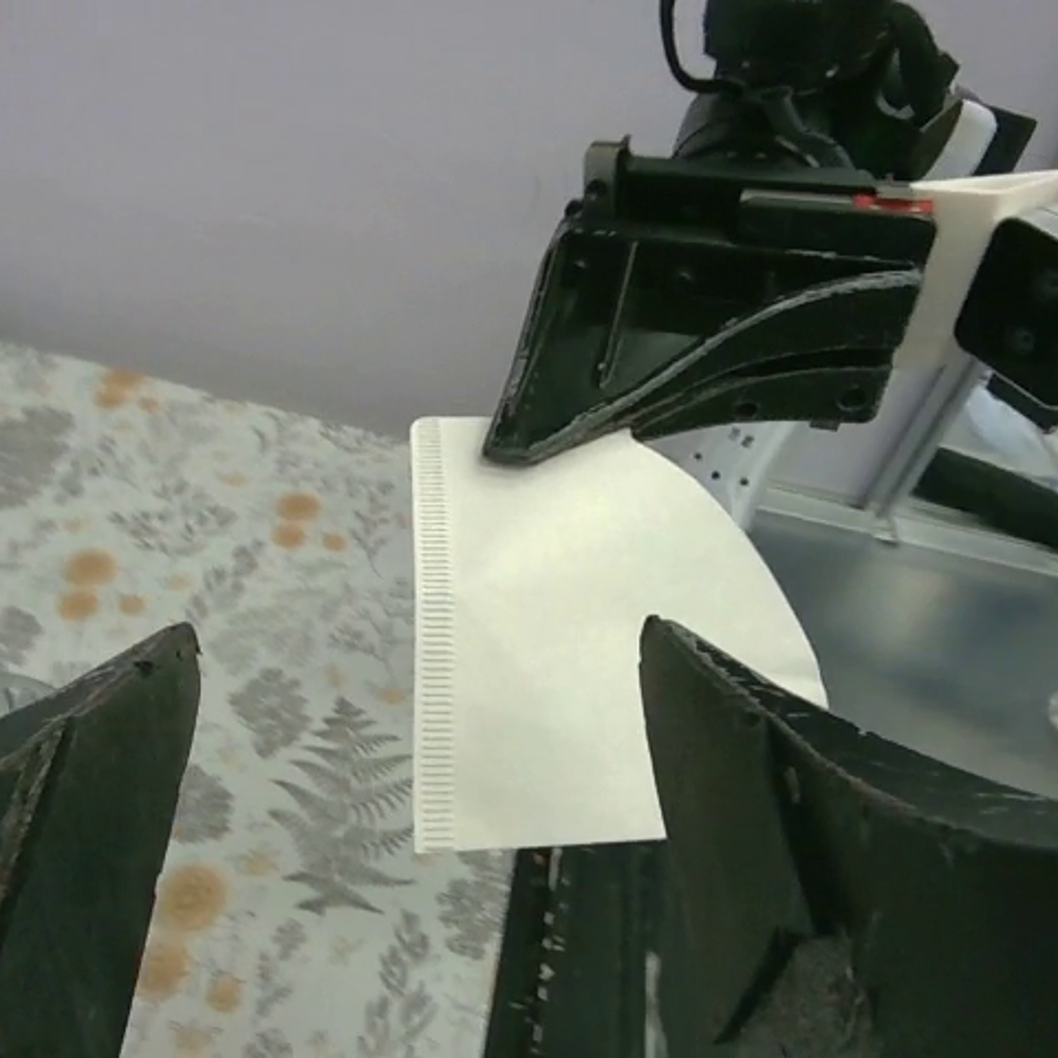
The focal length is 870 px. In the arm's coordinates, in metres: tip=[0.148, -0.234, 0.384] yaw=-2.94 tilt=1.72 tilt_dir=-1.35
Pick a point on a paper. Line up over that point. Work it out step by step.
Paper: at (543, 563)
Spot straight below the gripper: below the image
Error right in the image ≈ 0.033 m
Error up in the image ≈ 0.050 m
Image right, in the arm's axes = (cos(yaw), sin(yaw)) = (cos(-2.94), sin(-2.94)) = (-0.980, -0.200)
Image up, in the arm's axes = (-sin(yaw), cos(yaw)) = (0.200, -0.980)
Move = error right × image right + error up × image up = 0.033 × (-0.980, -0.200) + 0.050 × (0.200, -0.980) = (-0.022, -0.056) m
Target = tip + move = (0.148, -0.234) + (-0.022, -0.056) = (0.126, -0.290) m
Distance to move = √((-0.022)² + (-0.056)²) = 0.060 m
Lined up before the move (within 0.02 m)? 0.060 ≥ 0.02, so no
